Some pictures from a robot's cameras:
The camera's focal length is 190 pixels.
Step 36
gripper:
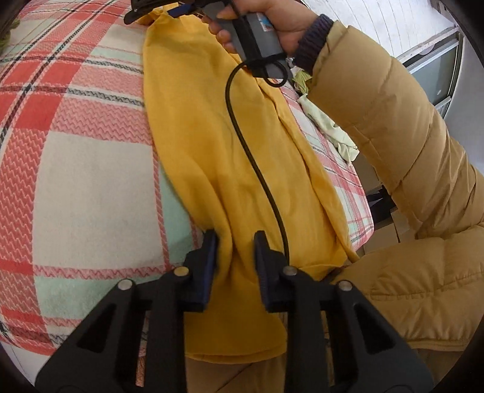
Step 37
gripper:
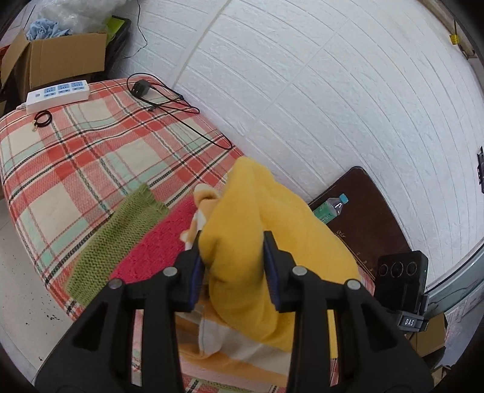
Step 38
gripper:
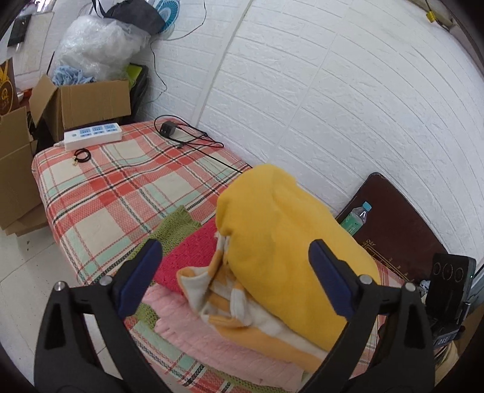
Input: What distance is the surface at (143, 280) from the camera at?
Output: 7.7 cm
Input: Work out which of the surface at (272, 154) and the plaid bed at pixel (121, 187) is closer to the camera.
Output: The plaid bed at pixel (121, 187)
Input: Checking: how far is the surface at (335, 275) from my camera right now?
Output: 7.5 cm
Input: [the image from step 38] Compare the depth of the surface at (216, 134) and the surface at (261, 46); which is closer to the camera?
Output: The surface at (261, 46)
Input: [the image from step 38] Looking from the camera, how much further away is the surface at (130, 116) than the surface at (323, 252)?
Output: 64.3 cm
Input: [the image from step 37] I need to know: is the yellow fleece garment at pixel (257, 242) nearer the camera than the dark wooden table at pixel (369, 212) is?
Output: Yep
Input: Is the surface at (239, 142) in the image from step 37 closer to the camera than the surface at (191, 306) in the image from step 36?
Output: Nope
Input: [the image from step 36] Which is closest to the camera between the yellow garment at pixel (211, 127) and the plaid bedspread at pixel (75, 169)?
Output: The plaid bedspread
